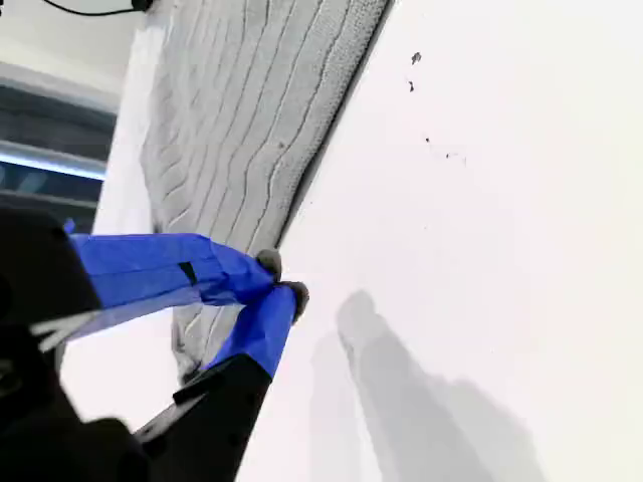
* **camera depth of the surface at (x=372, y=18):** 6.0 inches.
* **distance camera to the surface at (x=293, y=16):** 7.6 inches.
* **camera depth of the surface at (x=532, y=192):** 4.0 inches.
